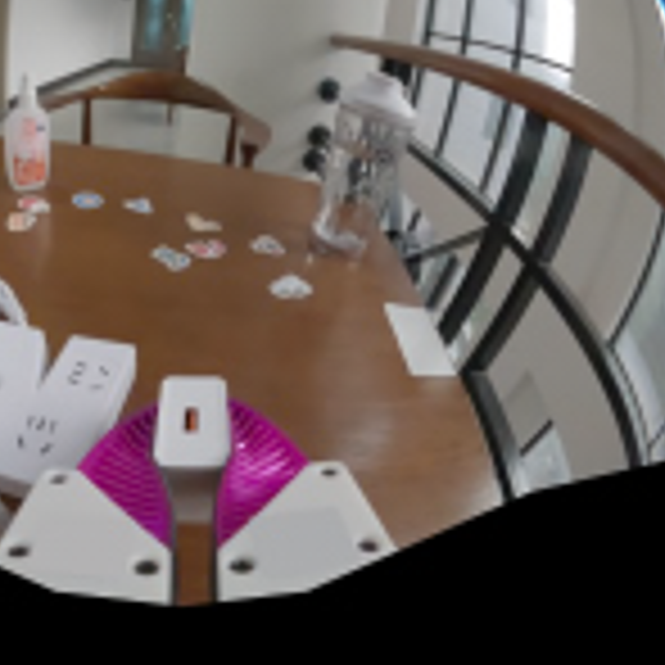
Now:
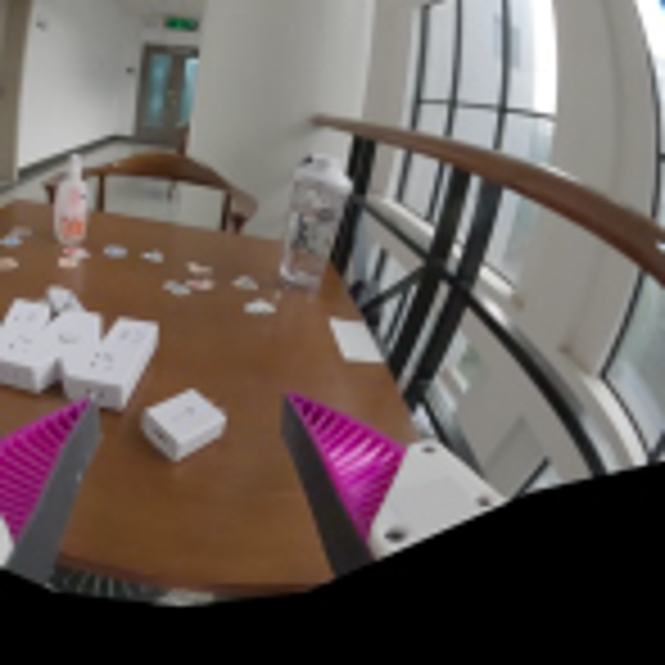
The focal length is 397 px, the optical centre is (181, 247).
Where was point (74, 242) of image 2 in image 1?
[32, 189]
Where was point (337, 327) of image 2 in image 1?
[395, 321]
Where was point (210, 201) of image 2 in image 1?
[214, 126]
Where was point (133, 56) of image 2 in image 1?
out of view
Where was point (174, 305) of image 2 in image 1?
[167, 289]
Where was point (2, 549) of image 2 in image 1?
on the gripper
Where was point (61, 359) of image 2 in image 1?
out of view
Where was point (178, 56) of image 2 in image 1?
out of view
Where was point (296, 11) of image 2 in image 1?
out of view
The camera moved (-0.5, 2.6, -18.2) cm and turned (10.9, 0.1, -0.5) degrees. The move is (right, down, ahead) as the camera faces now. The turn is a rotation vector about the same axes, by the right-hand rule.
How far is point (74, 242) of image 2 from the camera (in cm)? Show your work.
Match in image 1: (32, 189)
Lens distortion: too large to triangulate
Estimated depth ≈ 66.2 cm
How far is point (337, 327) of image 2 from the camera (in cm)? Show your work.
Match in image 1: (395, 321)
Lens distortion: too large to triangulate
Estimated depth ≈ 50.7 cm
